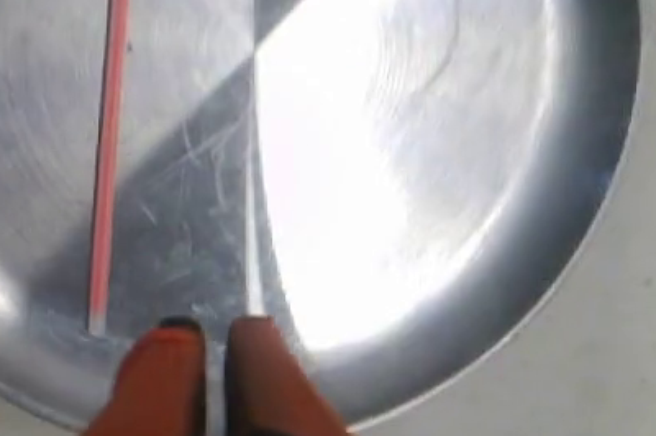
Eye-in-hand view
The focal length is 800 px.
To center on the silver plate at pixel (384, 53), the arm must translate right.
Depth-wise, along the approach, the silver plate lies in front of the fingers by 0.14 metres.
